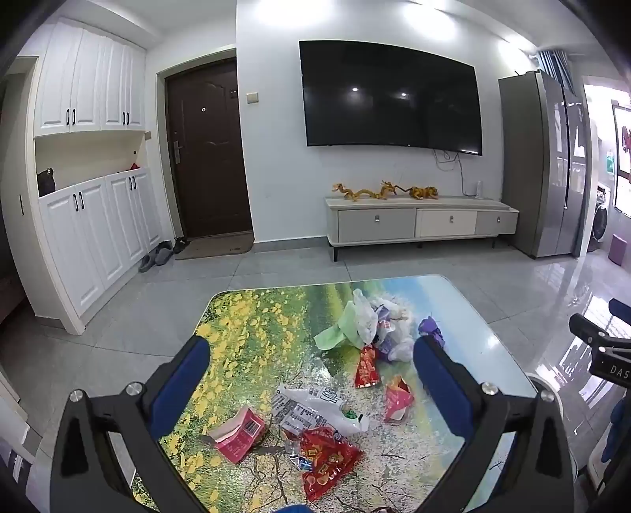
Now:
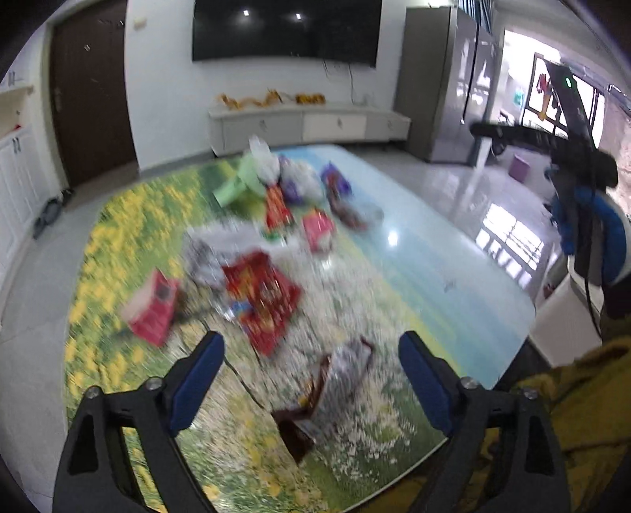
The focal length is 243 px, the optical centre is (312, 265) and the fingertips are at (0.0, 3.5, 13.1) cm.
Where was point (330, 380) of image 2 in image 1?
out of view
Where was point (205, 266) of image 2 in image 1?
[289, 416]
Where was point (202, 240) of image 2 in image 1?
[290, 398]
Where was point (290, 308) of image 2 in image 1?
[346, 469]
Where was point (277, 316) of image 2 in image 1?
[333, 473]
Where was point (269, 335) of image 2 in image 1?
[322, 486]
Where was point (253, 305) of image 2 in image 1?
[316, 468]
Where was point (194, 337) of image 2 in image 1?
[265, 467]
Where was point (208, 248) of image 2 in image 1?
[295, 403]
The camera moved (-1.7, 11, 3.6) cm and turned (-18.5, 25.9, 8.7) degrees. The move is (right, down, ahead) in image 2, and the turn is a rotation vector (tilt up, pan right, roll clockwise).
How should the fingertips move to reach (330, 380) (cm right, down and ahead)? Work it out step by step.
Same point in image 1: out of view, so can't triangulate
Depth ≈ 13.8 cm
Right of the camera ≈ 1.1 cm
Down from the camera ≈ 7.1 cm
From the fingertips = (right, down, depth) − fingertips = (1.1, 7.1, 13.8) − (0.0, 3.5, 13.1) = (1.1, 3.6, 0.7) cm
Between the fingers? no
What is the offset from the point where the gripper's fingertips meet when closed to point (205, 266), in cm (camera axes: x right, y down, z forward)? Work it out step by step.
Same point in image 1: (289, 416)
Lens distortion: too large to triangulate
Depth ≈ 23.6 cm
Right of the camera ≈ -11.2 cm
Down from the camera ≈ 0.1 cm
From the fingertips = (right, down, depth) − fingertips = (-11.2, 0.1, 23.6) − (0.0, 3.5, 13.1) = (-11.2, -3.4, 10.5) cm
Between the fingers? no
